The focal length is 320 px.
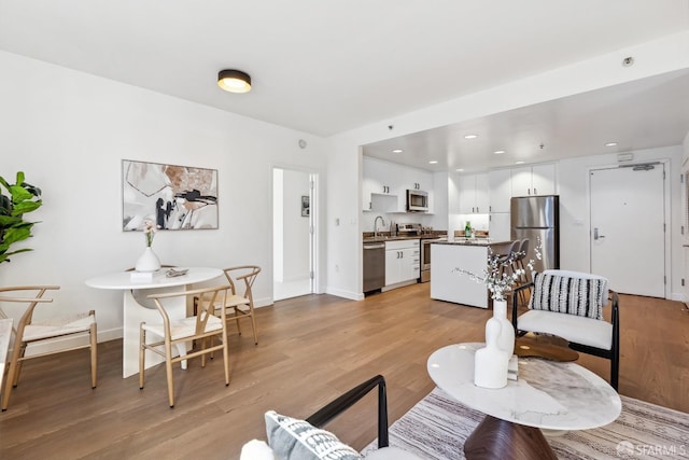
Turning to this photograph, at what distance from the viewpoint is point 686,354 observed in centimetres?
285

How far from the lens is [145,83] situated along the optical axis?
332cm

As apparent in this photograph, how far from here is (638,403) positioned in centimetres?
208

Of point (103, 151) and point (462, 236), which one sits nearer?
point (103, 151)

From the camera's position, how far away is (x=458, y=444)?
1.74 metres

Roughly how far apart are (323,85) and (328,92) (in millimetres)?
167

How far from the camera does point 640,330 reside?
353 centimetres

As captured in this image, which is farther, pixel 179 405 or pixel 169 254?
pixel 169 254

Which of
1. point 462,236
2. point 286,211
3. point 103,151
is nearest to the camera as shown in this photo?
point 103,151

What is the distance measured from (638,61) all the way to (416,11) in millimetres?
1962

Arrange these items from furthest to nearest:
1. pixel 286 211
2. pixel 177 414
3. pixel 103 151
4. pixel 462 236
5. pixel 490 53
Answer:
pixel 462 236 → pixel 286 211 → pixel 103 151 → pixel 490 53 → pixel 177 414

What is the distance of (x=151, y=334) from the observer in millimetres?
2822

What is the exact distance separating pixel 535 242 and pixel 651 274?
1.69m

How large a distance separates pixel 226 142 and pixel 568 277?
13.3ft

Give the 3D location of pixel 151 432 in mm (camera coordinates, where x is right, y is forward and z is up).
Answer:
(-1112, 1838, -1165)

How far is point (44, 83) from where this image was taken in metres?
2.91

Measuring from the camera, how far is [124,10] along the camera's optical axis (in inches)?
86.3

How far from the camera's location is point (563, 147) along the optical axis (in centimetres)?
505

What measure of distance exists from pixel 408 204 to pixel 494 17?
4619 mm

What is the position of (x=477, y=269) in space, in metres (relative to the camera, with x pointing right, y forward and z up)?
(1.85, 4.44, -0.55)

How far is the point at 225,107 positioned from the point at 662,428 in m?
4.77

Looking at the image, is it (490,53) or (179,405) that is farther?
(490,53)

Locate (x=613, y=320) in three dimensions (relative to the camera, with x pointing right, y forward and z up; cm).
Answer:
(180, 214, -61)
